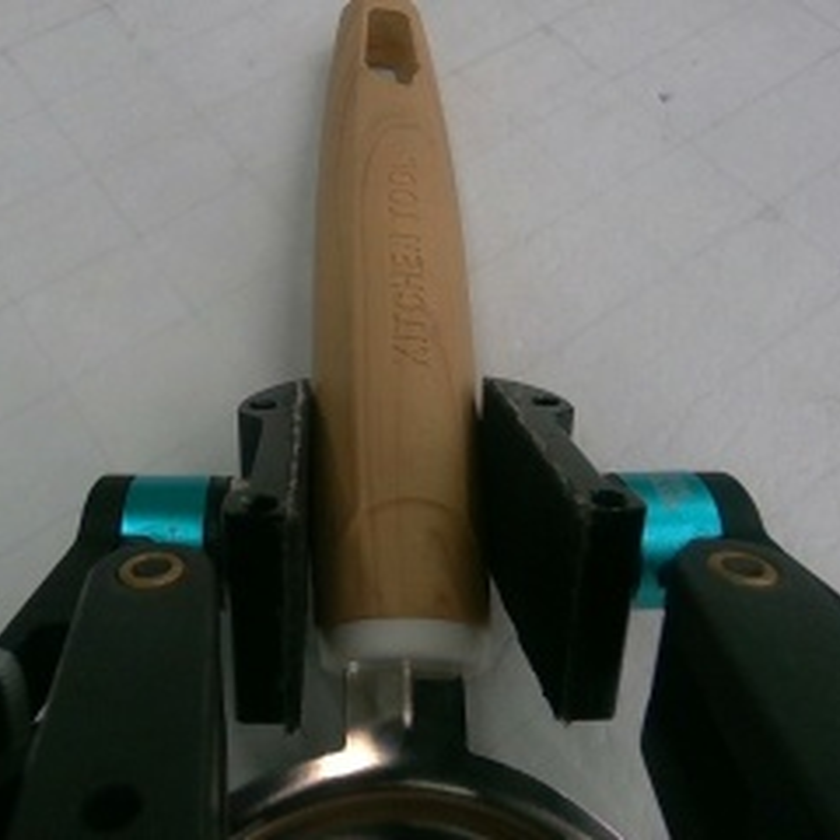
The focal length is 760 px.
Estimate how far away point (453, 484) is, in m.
0.083
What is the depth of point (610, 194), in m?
0.136
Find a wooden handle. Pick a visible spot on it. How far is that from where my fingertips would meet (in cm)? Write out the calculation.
Where the fingertips would meet: pixel (378, 463), depth ≈ 11.2 cm
Wooden handle: pixel (397, 568), depth ≈ 7.7 cm
Ahead = object depth - fingertip depth = 7.7 - 11.2 = -3.5 cm
Right of the fingertips ≈ -0.1 cm
Down from the fingertips ≈ 0.9 cm
Straight-line distance = sqrt(ahead^2 + right^2 + down^2) = sqrt((-3.5)^2 + (-0.1)^2 + 0.9^2) = 3.6 cm
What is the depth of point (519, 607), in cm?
8.0
